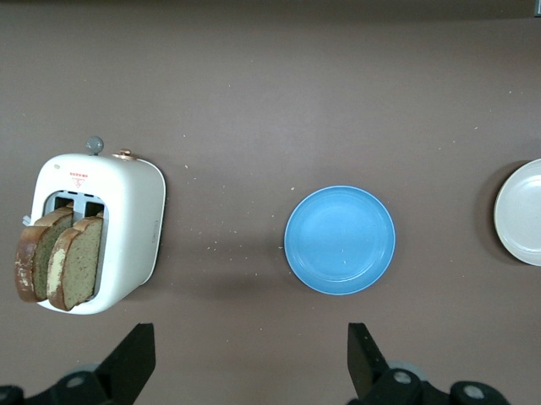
In this photo, of the slice located at 38,238 and the blue plate located at 339,240, the one closer to the camera is the slice.
The blue plate located at 339,240 is approximately 19.8 centimeters in width.
